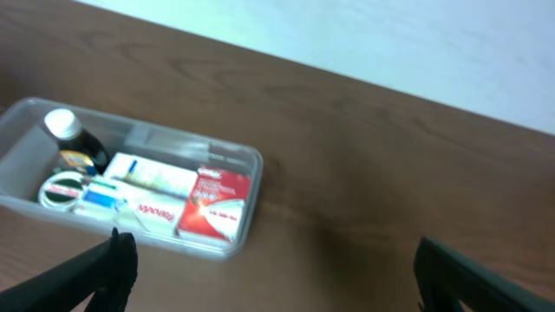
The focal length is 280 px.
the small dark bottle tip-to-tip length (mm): 99
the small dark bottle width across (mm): 44
